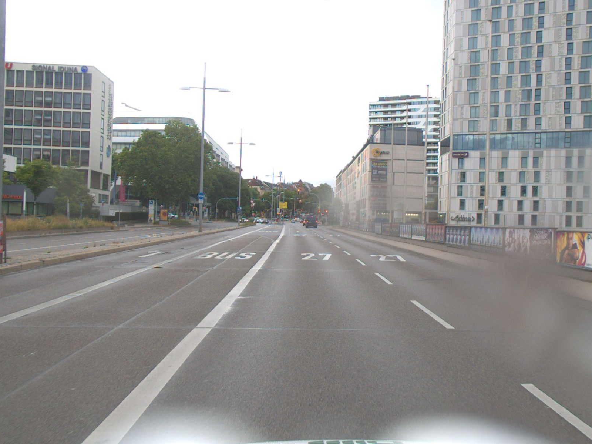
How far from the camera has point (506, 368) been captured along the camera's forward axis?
20.2 feet

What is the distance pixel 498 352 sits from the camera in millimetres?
6879

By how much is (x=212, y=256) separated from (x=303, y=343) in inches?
669

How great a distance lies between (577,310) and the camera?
10174mm

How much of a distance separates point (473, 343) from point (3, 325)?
6.43 meters

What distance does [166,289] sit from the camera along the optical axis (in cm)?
1291

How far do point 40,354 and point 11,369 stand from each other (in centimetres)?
68

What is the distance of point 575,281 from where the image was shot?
13624 mm

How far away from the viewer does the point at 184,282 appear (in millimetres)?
14590

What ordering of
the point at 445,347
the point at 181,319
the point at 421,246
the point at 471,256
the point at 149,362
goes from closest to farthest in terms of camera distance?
the point at 149,362, the point at 445,347, the point at 181,319, the point at 471,256, the point at 421,246

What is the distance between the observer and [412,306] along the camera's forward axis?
1056 cm

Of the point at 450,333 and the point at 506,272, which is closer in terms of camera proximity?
the point at 450,333

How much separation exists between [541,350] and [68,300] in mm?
8215

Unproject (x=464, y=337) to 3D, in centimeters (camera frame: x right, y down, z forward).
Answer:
(224, 146, 785)

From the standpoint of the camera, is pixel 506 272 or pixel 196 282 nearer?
pixel 196 282

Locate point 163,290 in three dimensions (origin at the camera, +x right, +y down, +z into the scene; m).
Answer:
(-2.79, 1.38, 12.79)

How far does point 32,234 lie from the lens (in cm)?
4544

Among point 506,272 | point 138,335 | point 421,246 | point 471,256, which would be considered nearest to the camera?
point 138,335

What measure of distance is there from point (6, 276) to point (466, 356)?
12.5 metres

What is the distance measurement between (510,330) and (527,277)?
700 cm

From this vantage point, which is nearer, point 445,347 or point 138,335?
point 445,347

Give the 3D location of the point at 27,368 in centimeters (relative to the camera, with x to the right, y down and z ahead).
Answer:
(-269, 140, 614)

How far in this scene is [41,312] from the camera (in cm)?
973
